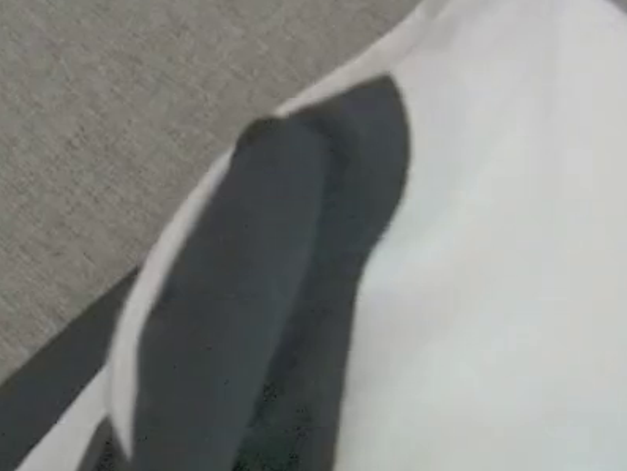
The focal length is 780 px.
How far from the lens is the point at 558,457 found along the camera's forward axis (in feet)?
0.464

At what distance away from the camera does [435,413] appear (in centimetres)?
14.4

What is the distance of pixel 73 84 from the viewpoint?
0.590 ft

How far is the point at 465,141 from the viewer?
0.520ft

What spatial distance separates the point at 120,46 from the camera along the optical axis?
0.184 metres

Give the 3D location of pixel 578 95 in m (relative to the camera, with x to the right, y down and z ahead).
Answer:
(0.049, -0.026, 0.169)

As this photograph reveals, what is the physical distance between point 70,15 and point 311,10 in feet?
0.187

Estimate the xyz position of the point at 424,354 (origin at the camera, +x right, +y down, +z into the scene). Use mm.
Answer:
(19, 22, 145)

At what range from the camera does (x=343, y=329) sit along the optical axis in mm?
143

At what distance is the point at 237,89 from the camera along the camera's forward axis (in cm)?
17.7

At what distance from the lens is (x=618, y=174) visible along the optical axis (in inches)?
6.39

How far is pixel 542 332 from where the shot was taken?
0.150 meters

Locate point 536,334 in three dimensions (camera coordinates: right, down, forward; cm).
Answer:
(3.9, 1.8, 14.9)

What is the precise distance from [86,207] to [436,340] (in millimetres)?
77
